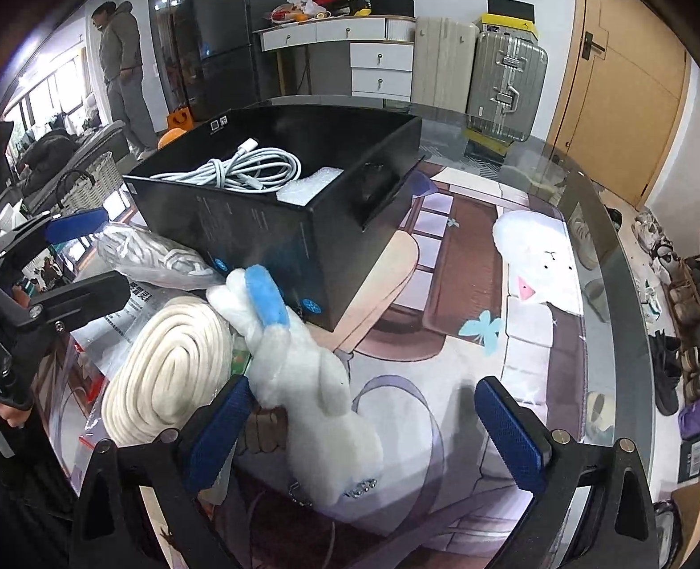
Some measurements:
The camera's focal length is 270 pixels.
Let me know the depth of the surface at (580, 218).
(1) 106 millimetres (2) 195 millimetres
(2)
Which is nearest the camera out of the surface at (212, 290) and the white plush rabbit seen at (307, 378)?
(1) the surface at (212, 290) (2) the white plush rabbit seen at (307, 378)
(2)
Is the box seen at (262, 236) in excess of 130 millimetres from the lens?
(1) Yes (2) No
(2)
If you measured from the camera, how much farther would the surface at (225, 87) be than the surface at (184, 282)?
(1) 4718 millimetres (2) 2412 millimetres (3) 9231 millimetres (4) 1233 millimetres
(4)
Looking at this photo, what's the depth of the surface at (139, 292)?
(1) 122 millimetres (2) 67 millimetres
(1)
